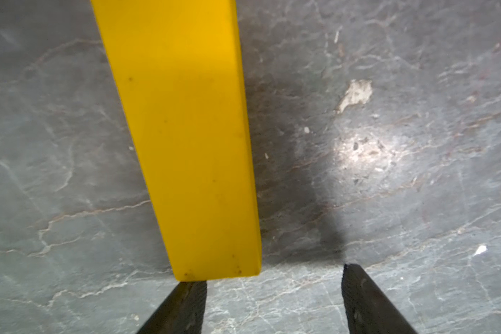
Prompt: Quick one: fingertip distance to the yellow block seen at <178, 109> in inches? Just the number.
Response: 2.9

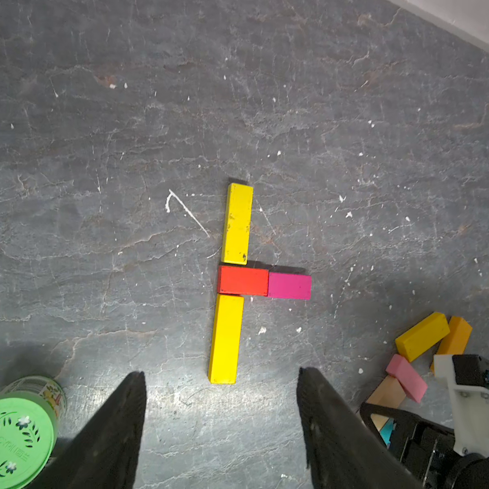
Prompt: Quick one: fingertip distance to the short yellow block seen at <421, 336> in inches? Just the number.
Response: 16.4

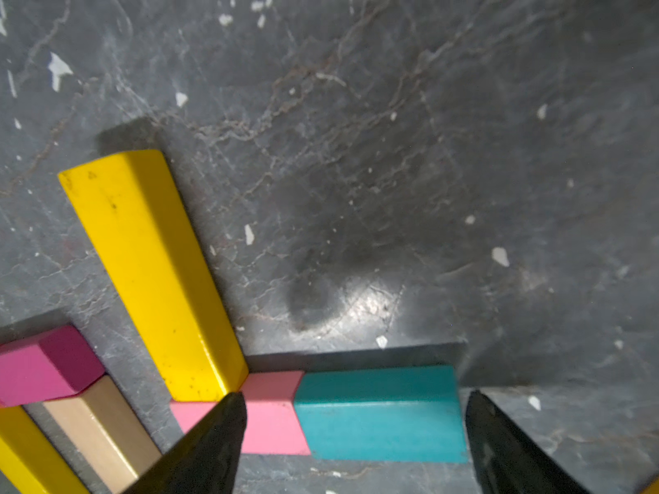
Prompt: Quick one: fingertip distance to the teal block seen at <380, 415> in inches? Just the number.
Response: 0.3

